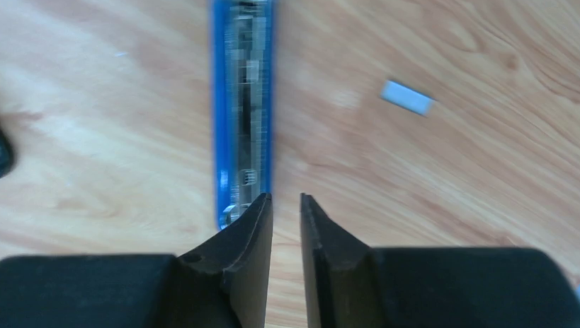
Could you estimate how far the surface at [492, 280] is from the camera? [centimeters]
About 3.2cm.
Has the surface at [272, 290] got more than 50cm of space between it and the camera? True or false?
false
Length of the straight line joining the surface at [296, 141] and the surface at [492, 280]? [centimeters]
approx 16.4cm
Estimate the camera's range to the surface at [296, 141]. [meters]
I'd estimate 0.193m.
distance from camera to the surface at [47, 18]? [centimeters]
It's roughly 14.1cm from the lens.
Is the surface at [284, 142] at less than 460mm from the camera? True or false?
true
